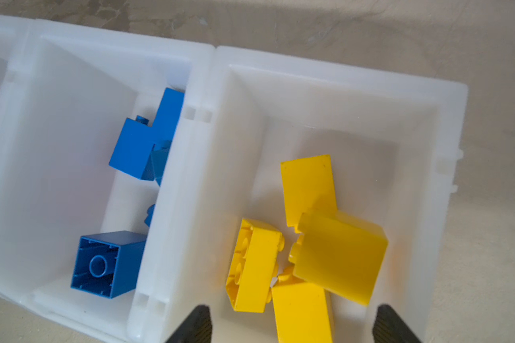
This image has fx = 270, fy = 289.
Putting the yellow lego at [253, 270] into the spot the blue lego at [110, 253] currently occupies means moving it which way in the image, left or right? left
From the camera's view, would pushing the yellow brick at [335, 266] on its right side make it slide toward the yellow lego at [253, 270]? yes
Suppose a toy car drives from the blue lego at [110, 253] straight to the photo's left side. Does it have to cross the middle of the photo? no
